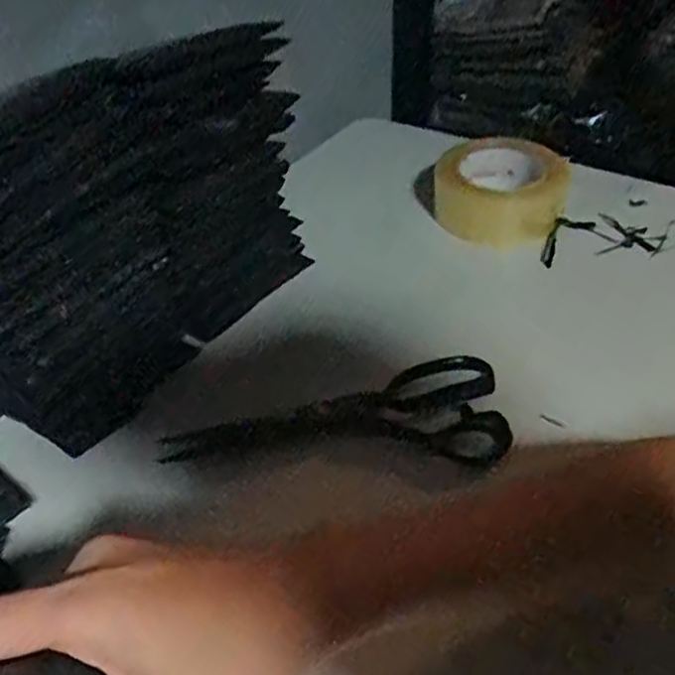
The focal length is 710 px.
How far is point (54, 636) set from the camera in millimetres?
236

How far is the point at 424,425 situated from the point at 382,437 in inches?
1.19

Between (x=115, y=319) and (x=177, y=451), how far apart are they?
0.10 m

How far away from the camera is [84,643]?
0.24 meters

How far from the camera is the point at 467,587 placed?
17.12 inches

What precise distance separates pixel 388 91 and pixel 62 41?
1.637 ft

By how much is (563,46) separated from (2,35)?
67.3 centimetres

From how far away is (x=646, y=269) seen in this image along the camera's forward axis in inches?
25.24

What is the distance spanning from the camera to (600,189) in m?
0.66

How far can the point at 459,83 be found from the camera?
103.2cm

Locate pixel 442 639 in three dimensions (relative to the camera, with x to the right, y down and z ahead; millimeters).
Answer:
(65, 188, 443)

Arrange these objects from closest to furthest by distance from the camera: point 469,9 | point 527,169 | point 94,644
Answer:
1. point 94,644
2. point 527,169
3. point 469,9

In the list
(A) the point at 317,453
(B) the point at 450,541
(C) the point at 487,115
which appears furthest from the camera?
(C) the point at 487,115

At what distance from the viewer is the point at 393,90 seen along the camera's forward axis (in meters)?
0.95

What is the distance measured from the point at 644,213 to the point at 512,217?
120 mm

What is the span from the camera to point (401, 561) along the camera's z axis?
456mm

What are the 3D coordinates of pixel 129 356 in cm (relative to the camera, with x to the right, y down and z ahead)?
(-14.4, 1.3, 49.4)

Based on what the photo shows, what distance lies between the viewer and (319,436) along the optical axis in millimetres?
484

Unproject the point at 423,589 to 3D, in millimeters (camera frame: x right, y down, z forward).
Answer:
(54, 158, 449)

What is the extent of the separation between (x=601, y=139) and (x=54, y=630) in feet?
2.85

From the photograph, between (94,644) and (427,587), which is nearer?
(94,644)

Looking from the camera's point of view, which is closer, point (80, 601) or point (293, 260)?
point (80, 601)

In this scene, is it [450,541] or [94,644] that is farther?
[450,541]
